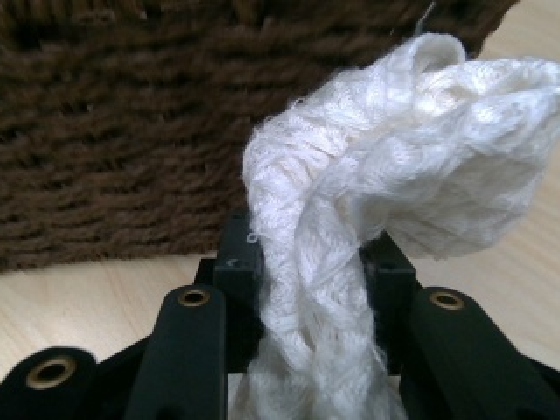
Q: Find the distance between the spot at <62, 179> and the camera. I need it in cm.
A: About 12.2 cm.
Q: closer to camera: the spot at <140, 321> or the white knitted cloth at <415, 149>?
A: That would be the white knitted cloth at <415, 149>.
Q: Do you think the spot at <132, 203> or the spot at <270, 121> is closer to the camera?
A: The spot at <270, 121> is nearer the lens.
Q: Of the spot at <177, 205> and the spot at <497, 294>, which is a longer way from the camera?
A: It would be the spot at <497, 294>.
Q: What's the depth of the spot at <67, 286> in this frame, in cm?
A: 16.9 cm, roughly.
Q: Determine the distance from the white knitted cloth at <415, 149> to the spot at <270, 121>. I need it in cm.
A: Best guess: 3.5 cm.
Q: Distance of the spot at <140, 321> relative to the spot at <497, 294>, in cm?
A: Around 15.3 cm.
